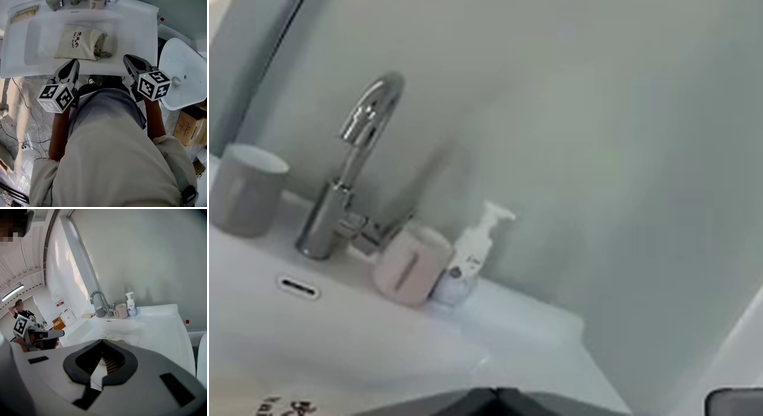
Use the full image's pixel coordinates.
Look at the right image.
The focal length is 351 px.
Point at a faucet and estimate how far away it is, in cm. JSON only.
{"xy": [321, 220], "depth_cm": 42.7}
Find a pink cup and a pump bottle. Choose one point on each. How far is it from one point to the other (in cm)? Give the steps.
Pink cup: pixel (413, 265), depth ≈ 44.1 cm
Pump bottle: pixel (478, 244), depth ≈ 50.5 cm
Difference in the image plane ≈ 8.5 cm
Depth difference = 50.5 - 44.1 = 6.4 cm
Total distance = √(difference in the image plane² + depth difference²) = √(8.5² + 6.4²) = 10.6 cm
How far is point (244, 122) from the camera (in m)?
0.532
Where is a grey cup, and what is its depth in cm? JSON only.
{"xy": [247, 188], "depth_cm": 35.4}
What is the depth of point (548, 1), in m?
0.602
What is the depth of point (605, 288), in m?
0.837
